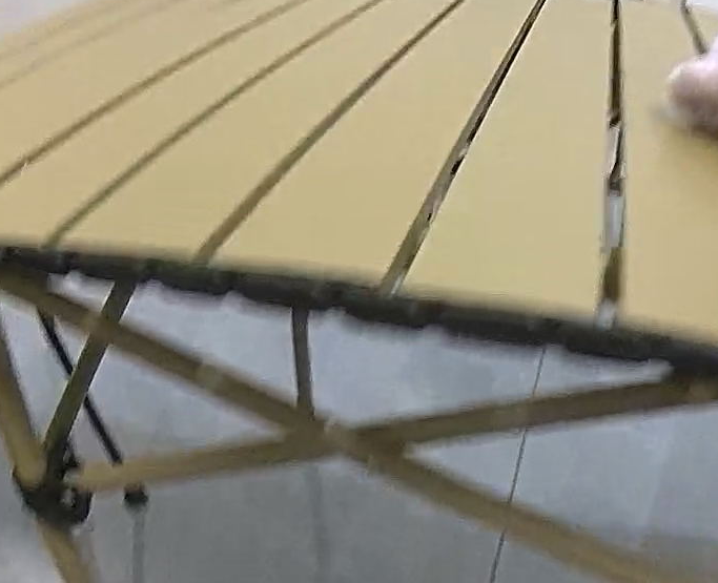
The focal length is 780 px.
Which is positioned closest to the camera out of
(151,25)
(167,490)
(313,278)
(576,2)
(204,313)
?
(313,278)

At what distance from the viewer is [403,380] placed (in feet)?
3.187

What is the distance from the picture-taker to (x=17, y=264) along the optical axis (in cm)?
25.4

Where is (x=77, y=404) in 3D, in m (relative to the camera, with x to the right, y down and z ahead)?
(-0.171, 0.063, 0.451)

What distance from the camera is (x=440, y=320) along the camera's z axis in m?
0.211

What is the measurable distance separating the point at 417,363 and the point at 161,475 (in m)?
0.643

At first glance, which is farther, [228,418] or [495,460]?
[228,418]

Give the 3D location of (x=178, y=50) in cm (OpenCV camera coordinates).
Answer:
(-11.2, -15.1, 46.2)

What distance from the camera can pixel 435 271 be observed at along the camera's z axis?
0.724 feet

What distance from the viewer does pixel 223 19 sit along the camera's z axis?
0.537 m

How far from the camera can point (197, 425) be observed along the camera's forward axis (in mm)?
914

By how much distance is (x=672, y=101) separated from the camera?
348 mm

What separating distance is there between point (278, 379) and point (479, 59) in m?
0.628

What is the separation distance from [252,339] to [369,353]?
16.0 centimetres

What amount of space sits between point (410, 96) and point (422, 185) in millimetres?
104

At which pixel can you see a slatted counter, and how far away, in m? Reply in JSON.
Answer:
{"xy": [352, 162], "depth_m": 0.291}

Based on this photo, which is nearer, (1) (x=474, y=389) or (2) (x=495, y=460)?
(2) (x=495, y=460)

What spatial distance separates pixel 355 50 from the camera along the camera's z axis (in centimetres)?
43.9
